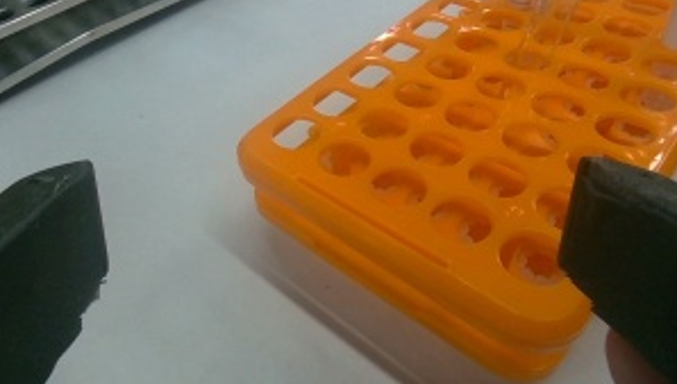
How far is pixel <23, 239> from me, looking through this camera in cm? Round it.
Answer: 7 cm
How far is pixel <532, 187> from me, looking through this camera in cm? Round it.
Answer: 16 cm
How far is pixel <632, 89> from me, looking through this camera in cm? Round it.
Answer: 19 cm
How far is pixel <262, 12> from me, looking through this camera in cm? Round it.
Answer: 35 cm
How far is pixel <423, 126> from me, looking through this camera in cm? Round it.
Answer: 18 cm
How far is pixel <469, 180> from me, looking through this camera in cm? Round it.
Answer: 16 cm
depth from camera for pixel <496, 189>
Report lengths in cm. Round it.
Answer: 16 cm
If you measured straight from pixel <469, 180> to pixel <496, 189> with a ruler, what would you get in cm? Round it.
Answer: 1 cm
